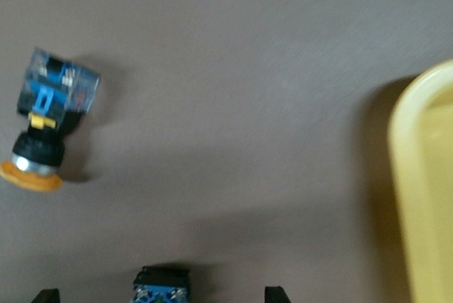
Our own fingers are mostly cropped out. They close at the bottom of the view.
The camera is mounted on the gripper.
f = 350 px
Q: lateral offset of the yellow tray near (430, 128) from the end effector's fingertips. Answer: Something like 15.7 centimetres to the right.
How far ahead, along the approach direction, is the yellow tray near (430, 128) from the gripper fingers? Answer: 5.0 centimetres along the approach axis.
